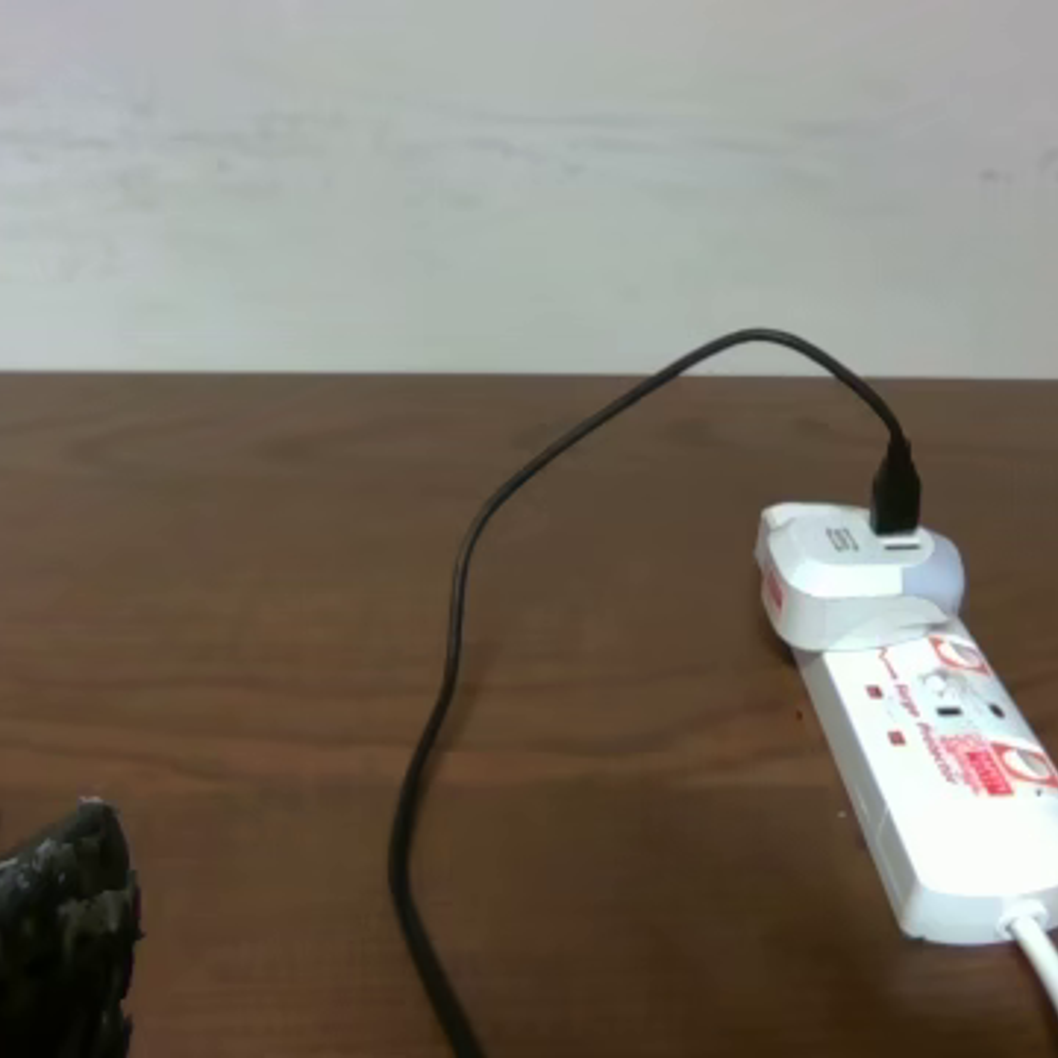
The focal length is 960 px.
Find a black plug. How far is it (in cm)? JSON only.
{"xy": [897, 480], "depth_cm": 33.8}
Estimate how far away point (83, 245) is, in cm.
56.5
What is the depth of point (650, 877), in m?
0.29
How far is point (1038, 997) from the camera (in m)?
0.26
